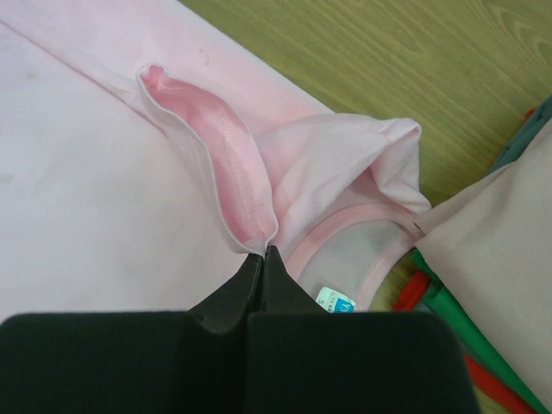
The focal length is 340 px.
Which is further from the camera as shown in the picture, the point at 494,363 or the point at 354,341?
the point at 494,363

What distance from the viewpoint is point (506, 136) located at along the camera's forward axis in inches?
11.08

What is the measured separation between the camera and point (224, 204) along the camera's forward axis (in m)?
0.193

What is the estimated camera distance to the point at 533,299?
7.19 inches

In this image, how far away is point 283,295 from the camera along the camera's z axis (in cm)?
9.0

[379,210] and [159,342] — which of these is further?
[379,210]

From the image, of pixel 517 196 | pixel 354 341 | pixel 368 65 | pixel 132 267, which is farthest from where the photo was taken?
pixel 368 65

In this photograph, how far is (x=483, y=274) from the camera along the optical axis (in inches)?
7.31

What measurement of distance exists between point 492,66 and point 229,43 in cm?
22.3

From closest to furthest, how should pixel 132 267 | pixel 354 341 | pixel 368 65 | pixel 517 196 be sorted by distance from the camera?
pixel 354 341
pixel 517 196
pixel 132 267
pixel 368 65

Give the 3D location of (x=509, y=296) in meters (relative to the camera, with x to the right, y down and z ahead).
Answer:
(0.127, 0.048, 0.184)

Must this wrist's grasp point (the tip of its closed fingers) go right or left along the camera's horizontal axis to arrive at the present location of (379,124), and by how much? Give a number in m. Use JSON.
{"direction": "right", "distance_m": 0.069}

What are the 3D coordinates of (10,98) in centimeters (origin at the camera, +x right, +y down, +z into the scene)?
(-20.1, -8.3, 25.2)

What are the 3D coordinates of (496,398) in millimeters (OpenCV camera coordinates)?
(162, 141, 249)

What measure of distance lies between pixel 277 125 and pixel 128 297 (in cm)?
17.0

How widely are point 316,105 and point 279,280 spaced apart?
199mm

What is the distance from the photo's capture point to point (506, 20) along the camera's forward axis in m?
0.291

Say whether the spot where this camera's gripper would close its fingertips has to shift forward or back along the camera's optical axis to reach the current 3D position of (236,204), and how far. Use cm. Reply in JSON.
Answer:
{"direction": "forward", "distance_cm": 4.3}

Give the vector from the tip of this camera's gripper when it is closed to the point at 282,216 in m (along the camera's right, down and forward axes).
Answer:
(0.008, -0.016, 0.043)

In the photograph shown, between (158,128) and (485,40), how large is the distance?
284 millimetres

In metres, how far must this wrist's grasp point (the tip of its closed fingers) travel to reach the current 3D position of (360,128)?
0.109

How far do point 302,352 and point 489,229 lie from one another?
19.7cm

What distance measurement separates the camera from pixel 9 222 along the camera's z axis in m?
0.244

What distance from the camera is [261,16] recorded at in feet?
0.900

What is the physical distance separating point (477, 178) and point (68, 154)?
0.322 meters

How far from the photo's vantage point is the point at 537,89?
288 mm

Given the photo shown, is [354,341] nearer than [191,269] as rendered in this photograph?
Yes
